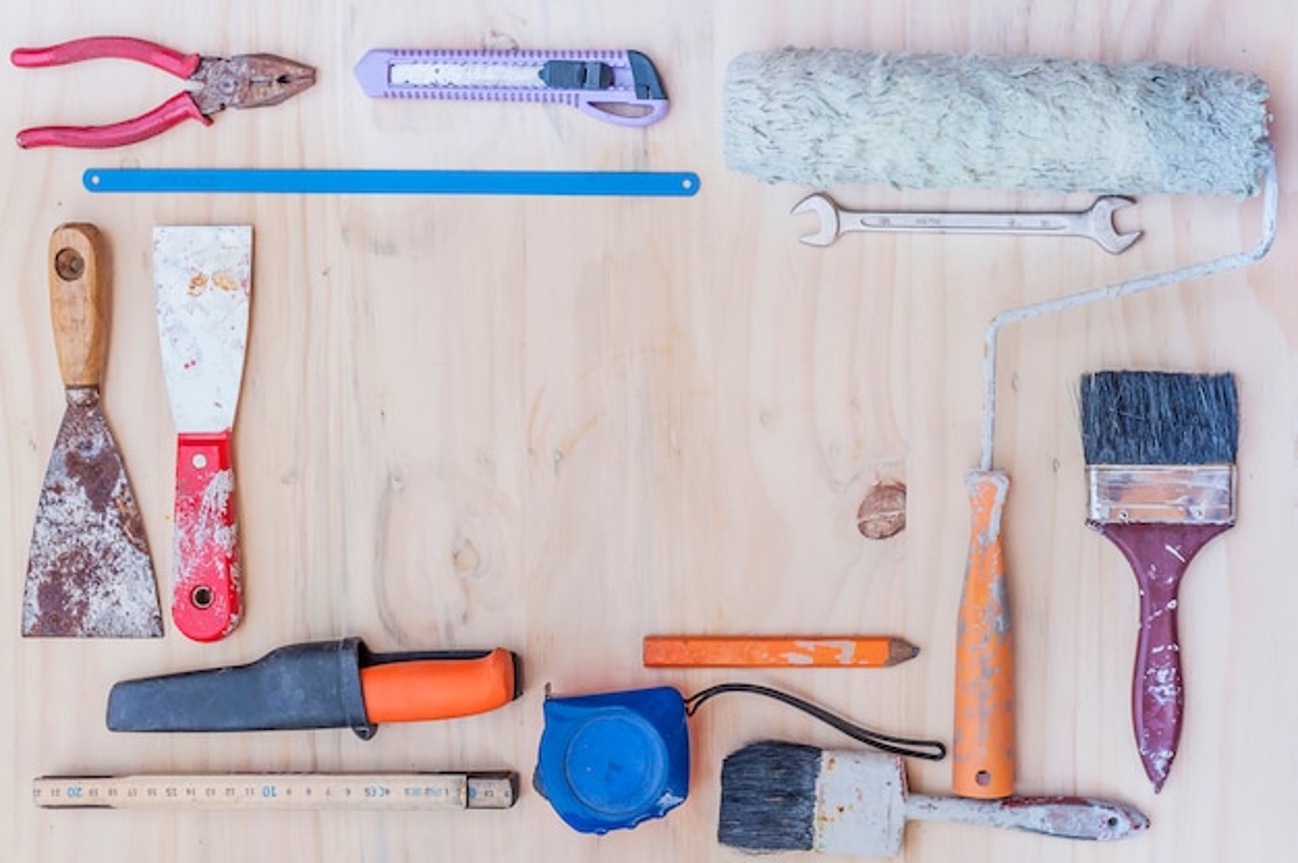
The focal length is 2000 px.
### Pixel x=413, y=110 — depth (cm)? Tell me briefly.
Approximately 105.2 cm.

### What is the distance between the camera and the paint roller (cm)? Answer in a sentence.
It's roughly 99.8 cm from the lens.

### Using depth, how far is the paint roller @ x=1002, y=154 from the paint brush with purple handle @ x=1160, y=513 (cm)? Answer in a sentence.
My estimate is 20.1 cm.

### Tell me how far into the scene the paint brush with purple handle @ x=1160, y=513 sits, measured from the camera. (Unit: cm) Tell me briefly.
About 102.7 cm.

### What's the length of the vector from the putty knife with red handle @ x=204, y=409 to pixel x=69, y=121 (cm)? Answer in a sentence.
It comes to 16.8 cm.

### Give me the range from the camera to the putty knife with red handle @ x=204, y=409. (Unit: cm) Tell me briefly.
Somewhere near 104.9 cm.

